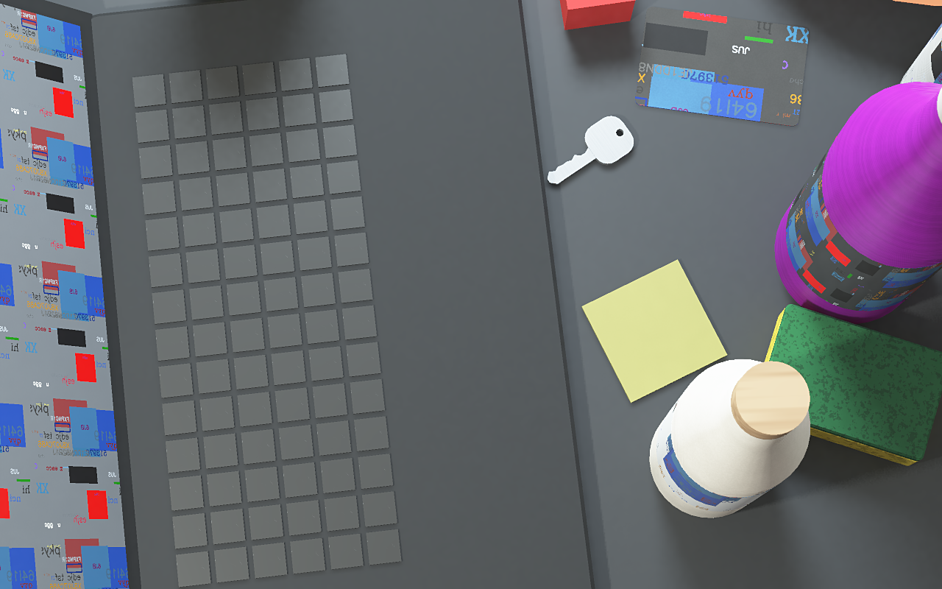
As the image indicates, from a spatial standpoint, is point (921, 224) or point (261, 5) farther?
point (261, 5)

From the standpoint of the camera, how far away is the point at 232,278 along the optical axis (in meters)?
1.120

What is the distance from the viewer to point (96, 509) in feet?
3.525

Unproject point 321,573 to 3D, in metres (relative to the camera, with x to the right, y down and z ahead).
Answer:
(-0.074, 0.139, 1.094)

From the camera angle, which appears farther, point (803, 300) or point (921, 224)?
point (803, 300)

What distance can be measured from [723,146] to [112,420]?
34.4cm

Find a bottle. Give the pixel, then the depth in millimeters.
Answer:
[731, 436], 932 millimeters

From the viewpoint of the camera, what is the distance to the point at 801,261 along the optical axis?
3.524 feet

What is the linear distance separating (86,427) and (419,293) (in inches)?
7.08

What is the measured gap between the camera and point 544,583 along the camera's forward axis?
3.587 feet

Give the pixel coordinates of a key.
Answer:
[597,148]

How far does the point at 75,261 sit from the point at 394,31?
0.668 ft

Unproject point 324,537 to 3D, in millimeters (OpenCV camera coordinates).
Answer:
(-73, 121, 1097)

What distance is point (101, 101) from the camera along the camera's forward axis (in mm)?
1136

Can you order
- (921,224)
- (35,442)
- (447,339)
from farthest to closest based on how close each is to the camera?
(447,339) > (35,442) > (921,224)

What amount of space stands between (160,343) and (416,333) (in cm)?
13.0

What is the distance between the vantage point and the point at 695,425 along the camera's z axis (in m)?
0.963

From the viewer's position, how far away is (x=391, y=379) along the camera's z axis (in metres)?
1.111

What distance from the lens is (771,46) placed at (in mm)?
1156
